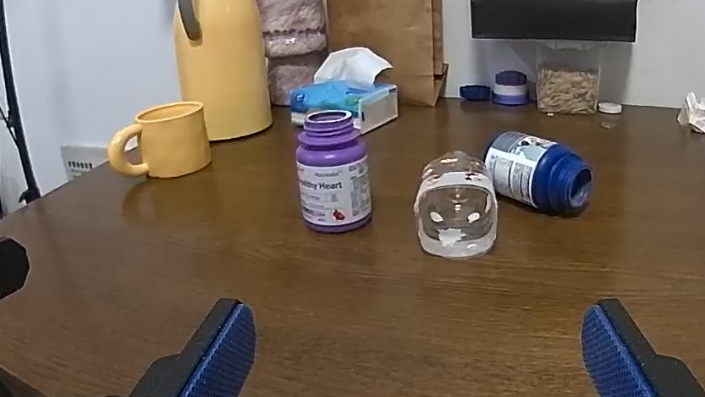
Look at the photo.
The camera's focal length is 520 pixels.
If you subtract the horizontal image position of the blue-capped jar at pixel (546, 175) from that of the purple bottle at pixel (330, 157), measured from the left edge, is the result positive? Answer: No.
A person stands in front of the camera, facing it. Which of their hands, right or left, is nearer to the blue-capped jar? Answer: Left.
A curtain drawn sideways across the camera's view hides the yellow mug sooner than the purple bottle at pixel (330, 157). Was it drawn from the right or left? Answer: Left.
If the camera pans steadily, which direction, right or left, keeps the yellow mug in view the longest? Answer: Left.
